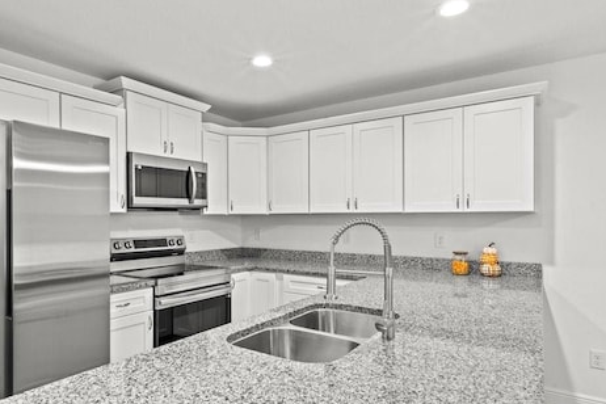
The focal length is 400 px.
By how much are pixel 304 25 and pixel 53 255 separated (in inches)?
72.1

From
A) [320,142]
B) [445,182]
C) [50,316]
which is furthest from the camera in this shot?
[320,142]

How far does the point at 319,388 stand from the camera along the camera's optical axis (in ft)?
3.06

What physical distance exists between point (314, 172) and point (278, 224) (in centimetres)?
81

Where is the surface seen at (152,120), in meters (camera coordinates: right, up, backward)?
(-1.18, 0.64, -3.10)

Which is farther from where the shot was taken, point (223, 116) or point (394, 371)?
point (223, 116)

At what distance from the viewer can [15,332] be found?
1715mm

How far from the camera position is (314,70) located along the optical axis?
3.04 m

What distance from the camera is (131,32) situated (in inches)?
91.4

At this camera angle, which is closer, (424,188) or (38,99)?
(38,99)

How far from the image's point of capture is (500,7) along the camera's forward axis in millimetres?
2229

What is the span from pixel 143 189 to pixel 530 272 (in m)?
2.93

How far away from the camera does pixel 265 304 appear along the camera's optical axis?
3.53 m

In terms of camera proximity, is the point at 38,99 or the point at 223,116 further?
the point at 223,116

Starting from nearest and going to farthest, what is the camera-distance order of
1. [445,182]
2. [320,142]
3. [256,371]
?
[256,371]
[445,182]
[320,142]

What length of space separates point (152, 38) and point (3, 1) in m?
0.75

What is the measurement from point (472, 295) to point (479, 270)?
100cm

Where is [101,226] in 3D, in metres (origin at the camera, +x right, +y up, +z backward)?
(-1.13, -0.14, -2.15)

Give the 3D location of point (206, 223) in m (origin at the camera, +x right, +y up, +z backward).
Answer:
(-0.99, -0.23, -4.00)

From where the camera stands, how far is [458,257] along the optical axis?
10.2 feet

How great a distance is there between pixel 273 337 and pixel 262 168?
2596mm

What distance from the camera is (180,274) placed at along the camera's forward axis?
298 cm

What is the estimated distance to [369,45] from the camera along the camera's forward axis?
264cm
